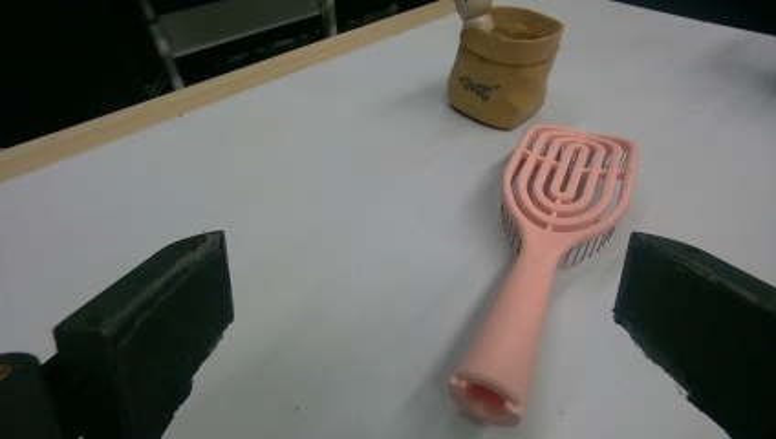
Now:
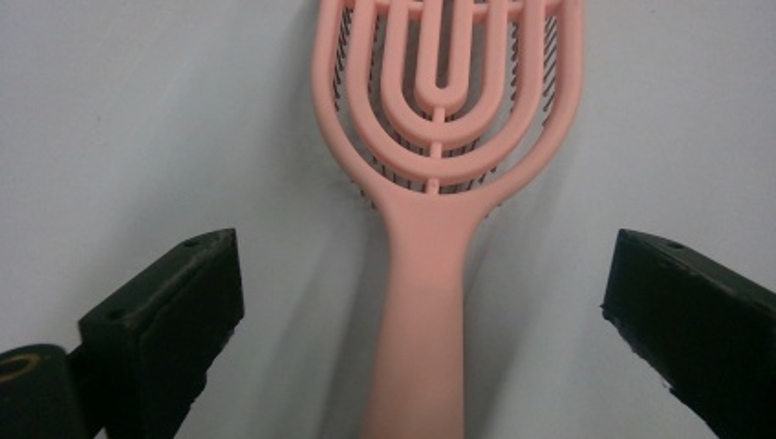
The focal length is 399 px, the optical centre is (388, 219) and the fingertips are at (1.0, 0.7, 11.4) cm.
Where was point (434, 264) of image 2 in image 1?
[542, 258]
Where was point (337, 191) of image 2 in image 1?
[493, 236]
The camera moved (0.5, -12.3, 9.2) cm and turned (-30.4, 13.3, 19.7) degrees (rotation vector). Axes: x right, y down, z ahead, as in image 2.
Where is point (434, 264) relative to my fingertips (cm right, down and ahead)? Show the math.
Match in image 1: (542, 258)
Lens distortion: small
Corrected for the turn = (542, 258) rotated by (30.4, -13.3, -19.7) degrees = (421, -2)
Parallax in y = -2 − 264 = -266 px
Pixels from centre = -2 − 219 = -221 px
Depth = (focal length × move down − pixels from centre × move ahead) / parallax = (399 × (-12.3) − (-221) × 9.2) / (-266) = (-4907.7 − (-2033.2)) / (-266) = -2874.5 / (-266) = 10.8 cm
Right of the camera = (x − centre x) × depth / focal length = (434 − 388) × 10.8 / 399 = 1.2 cm
Down from the camera = (y − centre y) × depth / focal length = (264 − 219) × 10.8 / 399 = 1.2 cm
From the fingertips = (right, down, depth) − fingertips = (1.2, 1.2, 10.8) − (1.0, 0.7, 11.4) = (0.2, 0.5, -0.6) cm
Would closing now pinch that exact spot? yes
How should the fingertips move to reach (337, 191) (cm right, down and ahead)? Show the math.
Match in image 1: (493, 236)
Lens distortion: small
Corrected for the turn = (493, 236) rotated by (30.4, -13.3, -19.7) degrees = (366, -12)
Parallax in y = -12 − 191 = -203 px
Pixels from centre = -12 − 219 = -231 px
Depth = (focal length × move down − pixels from centre × move ahead) / parallax = (399 × (-12.3) − (-231) × 9.2) / (-203) = (-4907.7 − (-2125.2)) / (-203) = -2782.5 / (-203) = 13.7 cm
Right of the camera = (x − centre x) × depth / focal length = (337 − 388) × 13.7 / 399 = -1.8 cm
Down from the camera = (y − centre y) × depth / focal length = (191 − 219) × 13.7 / 399 = -1.0 cm
From the fingertips = (right, down, depth) − fingertips = (-1.8, -1.0, 13.7) − (1.0, 0.7, 11.4) = (-2.8, -1.7, 2.3) cm
Would closing now pinch that exact spot? no
